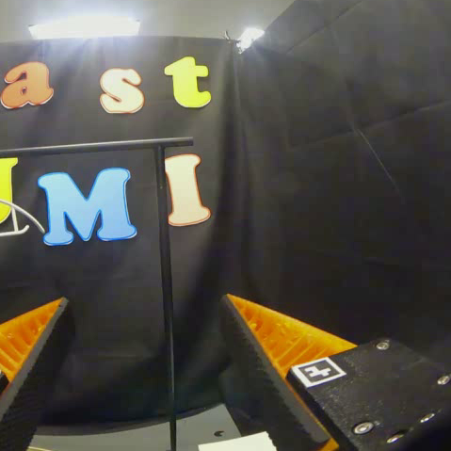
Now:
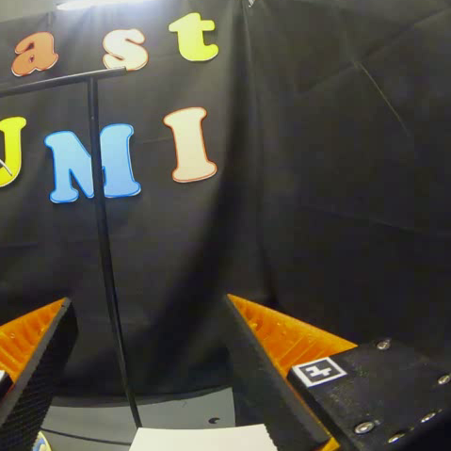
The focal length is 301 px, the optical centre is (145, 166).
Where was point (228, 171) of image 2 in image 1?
[220, 216]
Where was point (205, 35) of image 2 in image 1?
[199, 81]
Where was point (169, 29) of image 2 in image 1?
[165, 72]
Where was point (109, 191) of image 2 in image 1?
[105, 234]
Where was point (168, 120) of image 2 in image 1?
[165, 165]
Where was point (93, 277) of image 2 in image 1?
[91, 318]
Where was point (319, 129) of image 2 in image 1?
[313, 182]
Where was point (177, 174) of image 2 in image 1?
[172, 218]
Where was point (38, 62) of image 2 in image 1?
[31, 95]
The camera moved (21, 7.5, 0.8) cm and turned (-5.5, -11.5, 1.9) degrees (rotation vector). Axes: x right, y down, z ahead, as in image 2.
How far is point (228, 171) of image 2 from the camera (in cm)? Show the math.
In image 1: (220, 216)
Lens distortion: too large to triangulate
Depth ~ 105.5 cm
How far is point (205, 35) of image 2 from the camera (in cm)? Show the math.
In image 1: (199, 81)
Lens distortion: too large to triangulate
Depth ~ 115.6 cm
